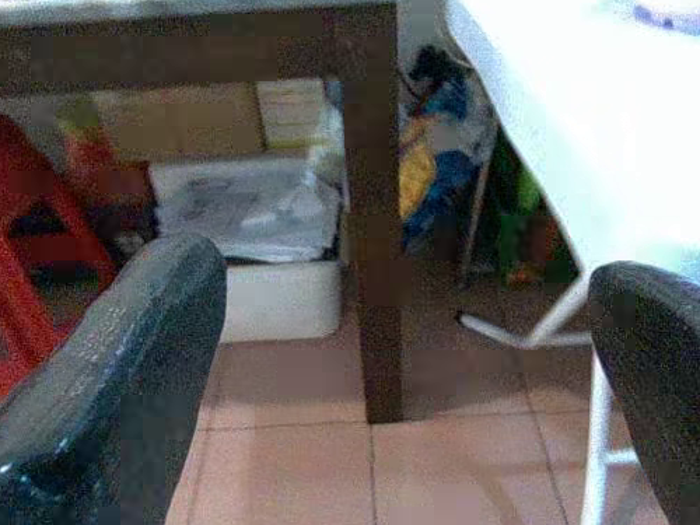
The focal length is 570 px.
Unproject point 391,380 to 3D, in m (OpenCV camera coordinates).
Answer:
(0.066, 0.186, 0.908)

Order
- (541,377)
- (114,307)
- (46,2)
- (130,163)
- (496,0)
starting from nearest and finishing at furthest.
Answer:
(114,307)
(496,0)
(46,2)
(541,377)
(130,163)

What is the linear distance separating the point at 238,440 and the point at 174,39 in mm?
668

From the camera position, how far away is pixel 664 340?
7.8cm

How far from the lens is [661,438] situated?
3.13 inches

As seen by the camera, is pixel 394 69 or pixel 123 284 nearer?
pixel 123 284

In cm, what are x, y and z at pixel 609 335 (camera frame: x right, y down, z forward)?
(4.4, 1.2, 9.4)

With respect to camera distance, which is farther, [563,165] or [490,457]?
[490,457]

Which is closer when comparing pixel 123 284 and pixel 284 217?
pixel 123 284

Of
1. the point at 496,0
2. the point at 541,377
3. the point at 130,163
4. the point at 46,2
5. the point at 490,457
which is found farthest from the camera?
the point at 130,163

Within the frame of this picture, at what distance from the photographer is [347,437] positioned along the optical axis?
0.960 meters

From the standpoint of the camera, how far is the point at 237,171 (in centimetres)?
112.3

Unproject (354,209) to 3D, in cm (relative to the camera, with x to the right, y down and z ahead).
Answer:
(0.6, -6.5, 69.1)

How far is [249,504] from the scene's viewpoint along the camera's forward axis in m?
0.890

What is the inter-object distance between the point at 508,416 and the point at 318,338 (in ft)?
1.265

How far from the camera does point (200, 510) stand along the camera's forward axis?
2.918ft

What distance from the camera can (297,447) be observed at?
0.955 metres

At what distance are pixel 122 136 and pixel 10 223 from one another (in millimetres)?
305

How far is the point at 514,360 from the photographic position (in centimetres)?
105.2

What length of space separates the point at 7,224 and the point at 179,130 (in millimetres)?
358

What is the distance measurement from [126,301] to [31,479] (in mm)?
24

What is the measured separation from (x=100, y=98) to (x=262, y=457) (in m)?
0.700

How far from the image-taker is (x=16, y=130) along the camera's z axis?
907 mm
